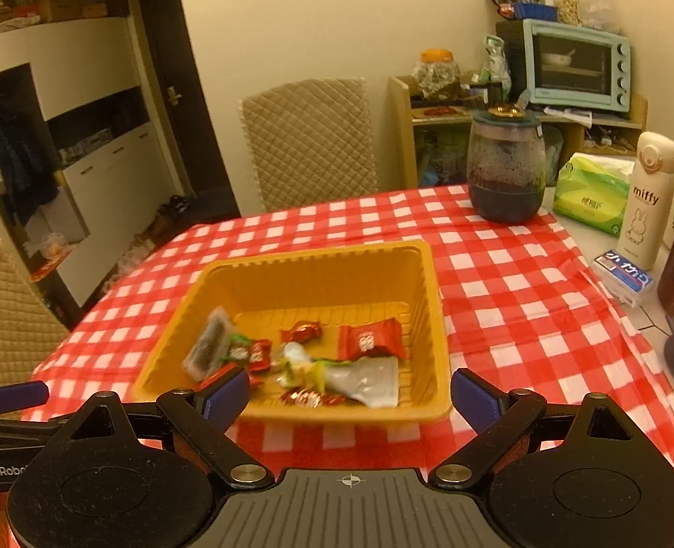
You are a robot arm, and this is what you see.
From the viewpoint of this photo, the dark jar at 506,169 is 43.9 cm away.
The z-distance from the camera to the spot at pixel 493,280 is 39.8 cm.
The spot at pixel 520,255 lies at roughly 42.3 cm from the camera.
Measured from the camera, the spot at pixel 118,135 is 236.2 cm away.
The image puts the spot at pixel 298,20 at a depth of 106.4 cm.
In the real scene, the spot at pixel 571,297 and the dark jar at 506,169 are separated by 20.5 cm, point to point.
